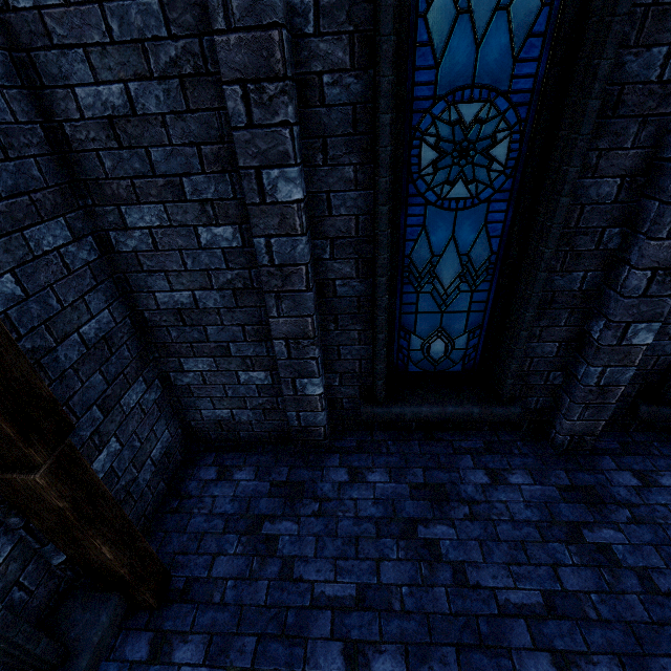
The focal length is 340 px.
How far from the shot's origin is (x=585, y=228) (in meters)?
2.73

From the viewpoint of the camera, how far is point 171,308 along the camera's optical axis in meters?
3.13

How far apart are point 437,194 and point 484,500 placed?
299 centimetres

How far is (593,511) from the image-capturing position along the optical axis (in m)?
3.25

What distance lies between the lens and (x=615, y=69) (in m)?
2.18

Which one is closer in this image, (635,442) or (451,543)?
(451,543)

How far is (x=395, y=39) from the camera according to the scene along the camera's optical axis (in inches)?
82.2

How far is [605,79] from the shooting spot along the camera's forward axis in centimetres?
211

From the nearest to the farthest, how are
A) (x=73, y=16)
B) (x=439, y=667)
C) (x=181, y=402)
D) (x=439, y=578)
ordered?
(x=73, y=16) < (x=439, y=667) < (x=439, y=578) < (x=181, y=402)

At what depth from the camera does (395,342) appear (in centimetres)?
374

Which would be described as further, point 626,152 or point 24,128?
point 626,152

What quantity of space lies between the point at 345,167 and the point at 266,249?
0.87 metres

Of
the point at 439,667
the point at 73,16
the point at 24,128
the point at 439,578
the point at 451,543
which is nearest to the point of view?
the point at 73,16

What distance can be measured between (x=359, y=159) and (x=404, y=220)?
2.31 ft

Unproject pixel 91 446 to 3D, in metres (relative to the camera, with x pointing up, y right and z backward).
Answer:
(-0.87, -1.92, -2.65)

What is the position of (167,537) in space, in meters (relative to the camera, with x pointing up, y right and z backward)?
(-1.97, -1.64, -3.28)

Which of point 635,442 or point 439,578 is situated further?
point 635,442

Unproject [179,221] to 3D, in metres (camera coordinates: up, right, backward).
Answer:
(0.91, -1.24, -2.67)

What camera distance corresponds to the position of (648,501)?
3293mm

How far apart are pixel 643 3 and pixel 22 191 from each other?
3979 millimetres

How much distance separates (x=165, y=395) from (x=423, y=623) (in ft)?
10.4

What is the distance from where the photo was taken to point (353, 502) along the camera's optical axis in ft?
11.3

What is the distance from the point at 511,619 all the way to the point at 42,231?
4.45 m
